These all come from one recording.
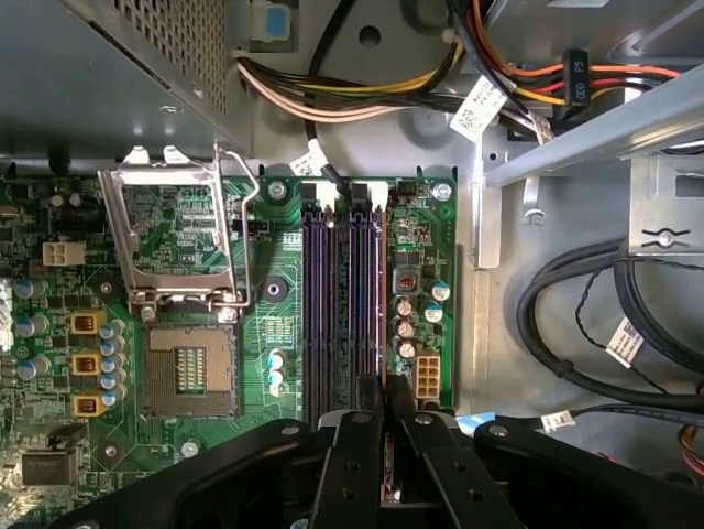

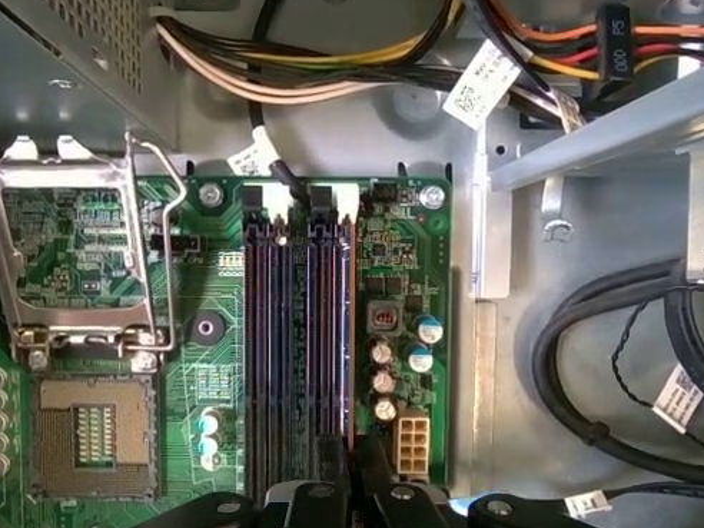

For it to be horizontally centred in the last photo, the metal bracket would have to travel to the left.
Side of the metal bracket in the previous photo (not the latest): left.
